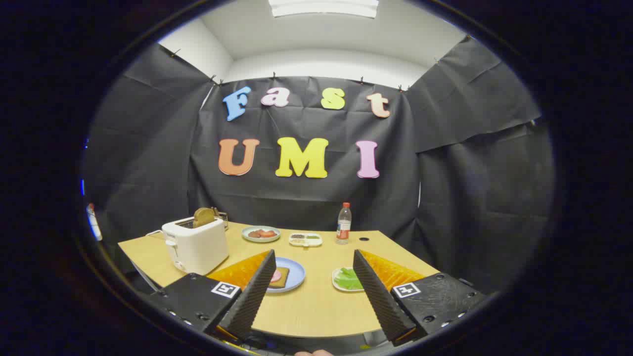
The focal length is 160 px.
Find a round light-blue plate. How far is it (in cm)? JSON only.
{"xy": [293, 275], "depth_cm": 39.3}
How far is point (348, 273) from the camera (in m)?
0.41
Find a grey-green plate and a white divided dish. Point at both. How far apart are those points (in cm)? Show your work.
Grey-green plate: at (261, 234), depth ≈ 72.2 cm
White divided dish: at (306, 239), depth ≈ 74.2 cm
Gap in the image plane ≈ 23.2 cm
Depth gap = 74.2 − 72.2 = 2.0 cm
Distance = √(gap in the image plane² + depth gap²) = √(23.2² + 2.0²) = 23.3 cm
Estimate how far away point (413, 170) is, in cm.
105.2
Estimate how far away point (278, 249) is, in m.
0.61
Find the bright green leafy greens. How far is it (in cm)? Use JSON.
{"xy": [348, 279], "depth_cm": 37.5}
